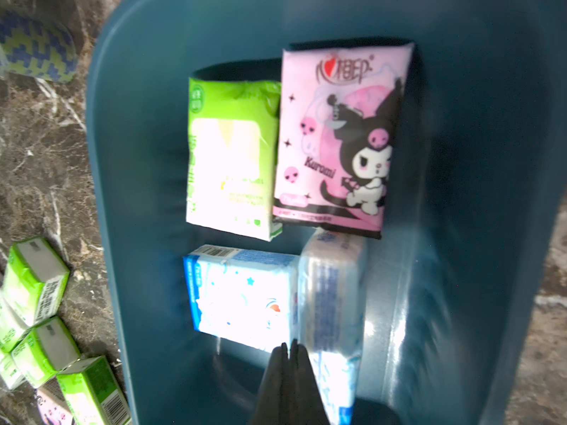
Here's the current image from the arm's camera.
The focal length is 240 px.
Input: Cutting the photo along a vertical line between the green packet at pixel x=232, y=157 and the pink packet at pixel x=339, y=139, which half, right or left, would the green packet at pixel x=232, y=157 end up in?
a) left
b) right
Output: a)
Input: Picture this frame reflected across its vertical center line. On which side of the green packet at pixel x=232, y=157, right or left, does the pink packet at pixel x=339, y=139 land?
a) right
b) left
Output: b)
